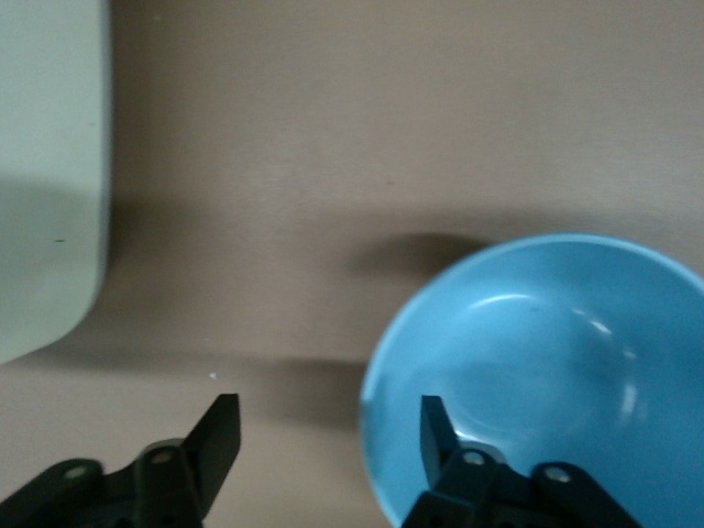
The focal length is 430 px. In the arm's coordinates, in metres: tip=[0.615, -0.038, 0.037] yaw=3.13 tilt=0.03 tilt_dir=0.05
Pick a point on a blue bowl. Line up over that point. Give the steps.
Blue bowl: pixel (558, 343)
Going straight down, the gripper lands at: (336, 393)
Error right in the image ≈ 0.099 m
Error up in the image ≈ 0.026 m
Image right, in the arm's axes = (cos(yaw), sin(yaw)) = (cos(3.13), sin(3.13)) = (-1.000, 0.012)
Image up, in the arm's axes = (-sin(yaw), cos(yaw)) = (-0.012, -1.000)
Move = error right × image right + error up × image up = 0.099 × (-1.000, 0.012) + 0.026 × (-0.012, -1.000) = (-0.099, -0.025) m
New position = tip + move = (0.615, -0.038) + (-0.099, -0.025) = (0.516, -0.063) m
Distance to move = √((-0.099)² + (-0.025)²) = 0.102 m
Lined up already (within 0.02 m)? 0.102 ≥ 0.02, so no
